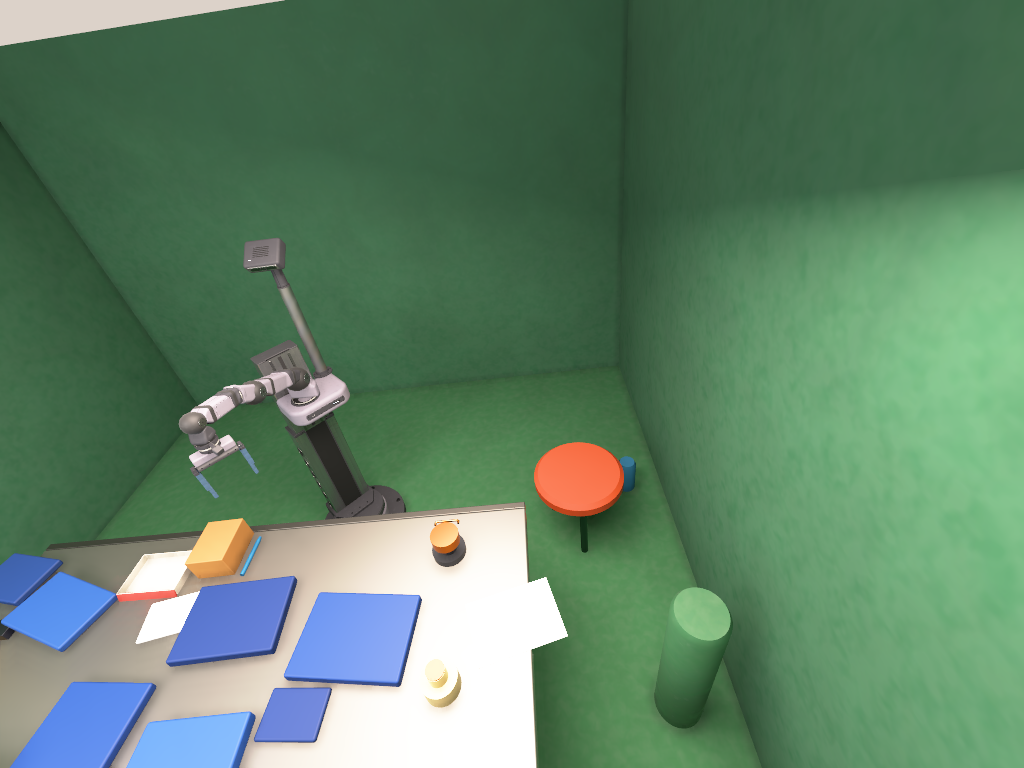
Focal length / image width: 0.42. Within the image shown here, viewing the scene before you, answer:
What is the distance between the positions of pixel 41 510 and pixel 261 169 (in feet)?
7.57

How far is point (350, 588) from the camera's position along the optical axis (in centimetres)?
158.0

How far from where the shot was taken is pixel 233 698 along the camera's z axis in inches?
52.91

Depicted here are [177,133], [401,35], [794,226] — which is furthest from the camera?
[177,133]

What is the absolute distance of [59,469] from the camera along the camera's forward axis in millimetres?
2676

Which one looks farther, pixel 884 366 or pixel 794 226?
pixel 794 226

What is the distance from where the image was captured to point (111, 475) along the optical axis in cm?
299.0

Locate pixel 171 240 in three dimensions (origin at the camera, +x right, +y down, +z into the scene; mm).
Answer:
(-2226, -938, 2974)

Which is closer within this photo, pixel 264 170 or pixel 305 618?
pixel 305 618

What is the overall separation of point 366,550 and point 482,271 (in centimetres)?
203.5

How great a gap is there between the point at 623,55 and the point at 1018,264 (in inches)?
95.03

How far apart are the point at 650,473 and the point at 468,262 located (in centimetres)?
180.7

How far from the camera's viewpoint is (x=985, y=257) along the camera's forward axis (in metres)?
0.64

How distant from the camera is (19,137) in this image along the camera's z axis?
102.53 inches

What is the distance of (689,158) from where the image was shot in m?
1.70

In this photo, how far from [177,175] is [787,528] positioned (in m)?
3.56

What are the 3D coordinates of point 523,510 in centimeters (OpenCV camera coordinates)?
(4.4, 48.8, 175.3)

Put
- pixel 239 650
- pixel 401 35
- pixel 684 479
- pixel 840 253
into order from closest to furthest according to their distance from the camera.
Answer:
pixel 840 253, pixel 239 650, pixel 684 479, pixel 401 35

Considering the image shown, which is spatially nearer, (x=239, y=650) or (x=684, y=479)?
(x=239, y=650)

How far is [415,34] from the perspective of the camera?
2.35 metres

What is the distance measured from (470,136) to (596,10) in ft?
2.87

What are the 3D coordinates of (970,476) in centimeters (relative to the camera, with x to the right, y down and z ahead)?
(70.7, 14.3, 70.2)

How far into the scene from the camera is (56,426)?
8.805 feet
